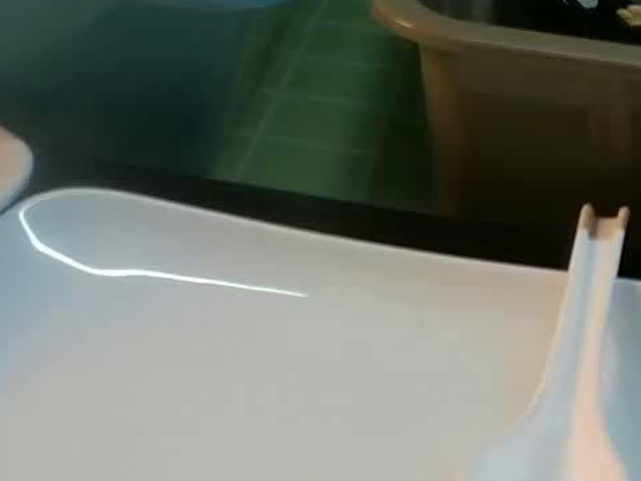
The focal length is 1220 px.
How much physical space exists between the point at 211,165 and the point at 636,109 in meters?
0.159

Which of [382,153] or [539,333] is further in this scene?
[382,153]

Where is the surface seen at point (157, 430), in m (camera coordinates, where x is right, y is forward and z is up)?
(-0.044, 0.331, -0.052)

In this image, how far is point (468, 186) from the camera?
1.299ft

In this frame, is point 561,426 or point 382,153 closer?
point 561,426

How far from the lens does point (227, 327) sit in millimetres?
366

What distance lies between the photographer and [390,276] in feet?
1.222

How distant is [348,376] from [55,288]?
94 millimetres

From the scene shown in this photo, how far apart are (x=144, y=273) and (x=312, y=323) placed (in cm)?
5.5

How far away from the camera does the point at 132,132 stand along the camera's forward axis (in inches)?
16.69

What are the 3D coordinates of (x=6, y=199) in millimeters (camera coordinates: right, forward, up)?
(-97, 380, 13)

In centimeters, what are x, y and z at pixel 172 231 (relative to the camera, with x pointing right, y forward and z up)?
(-4.6, 38.2, 0.3)

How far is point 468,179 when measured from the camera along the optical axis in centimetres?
39.3

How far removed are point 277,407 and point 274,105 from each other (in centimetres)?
18.9

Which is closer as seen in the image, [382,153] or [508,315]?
[508,315]

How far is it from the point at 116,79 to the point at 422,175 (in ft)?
0.383

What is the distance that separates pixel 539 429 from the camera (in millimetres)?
330

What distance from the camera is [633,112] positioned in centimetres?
36.2

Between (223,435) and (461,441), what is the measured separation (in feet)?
0.212

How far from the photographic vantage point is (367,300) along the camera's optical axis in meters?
0.370

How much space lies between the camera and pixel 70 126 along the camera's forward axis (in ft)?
1.400
